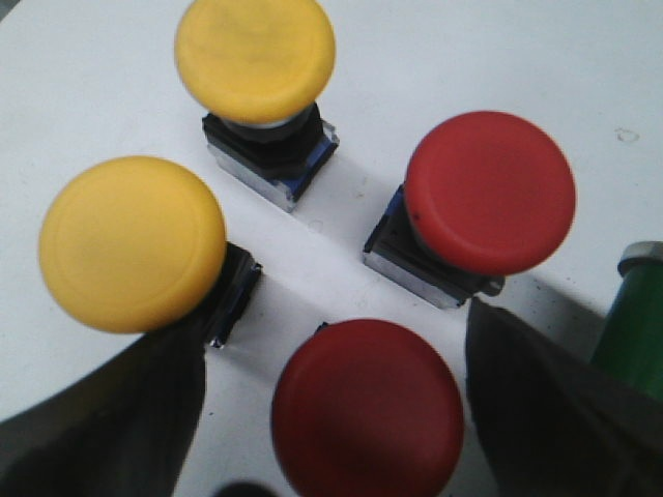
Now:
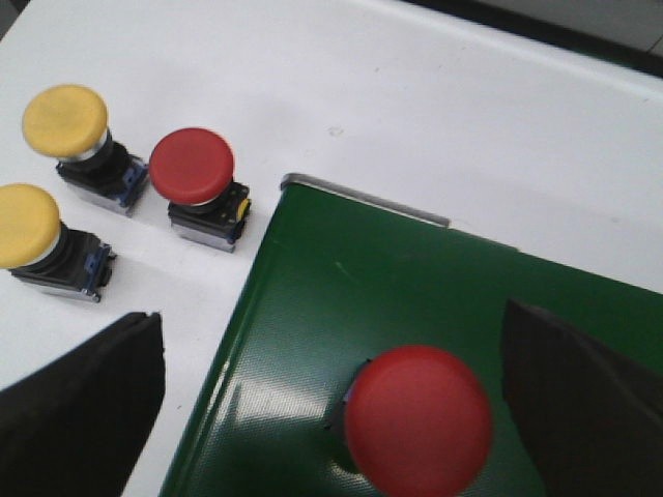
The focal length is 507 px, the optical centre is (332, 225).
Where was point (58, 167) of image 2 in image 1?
[206, 119]
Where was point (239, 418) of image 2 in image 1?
out of view
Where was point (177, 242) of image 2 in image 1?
[358, 270]
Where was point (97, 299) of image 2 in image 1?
[225, 342]
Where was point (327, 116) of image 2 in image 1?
[617, 106]
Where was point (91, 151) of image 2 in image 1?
[289, 118]
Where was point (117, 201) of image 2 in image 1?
[283, 189]
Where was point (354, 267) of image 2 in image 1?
out of view
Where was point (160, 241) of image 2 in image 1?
[329, 263]
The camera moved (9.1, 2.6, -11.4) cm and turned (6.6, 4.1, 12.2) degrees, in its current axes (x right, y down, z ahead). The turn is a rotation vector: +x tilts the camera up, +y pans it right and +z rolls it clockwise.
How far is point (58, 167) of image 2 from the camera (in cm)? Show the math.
Same point in image 1: (206, 119)
Lens distortion: small
Without the rotation = (206, 119) rotated by (-6.6, -4.1, -12.2) degrees = (155, 210)
Disparity in x = 155 − 58 = 97 px
Pixels from centre = 155 − 332 = -177 px
Depth = (focal length × move right − pixels from centre × move ahead) / disparity = (507 × 9.1 − (-177) × (-11.4)) / 97 = (4613.7 − 2017.8) / 97 = 2595.9 / 97 = 26.8 cm
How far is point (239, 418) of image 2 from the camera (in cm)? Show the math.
Same point in image 1: out of view, so can't triangulate
Depth by eye ≈ 19.8 cm
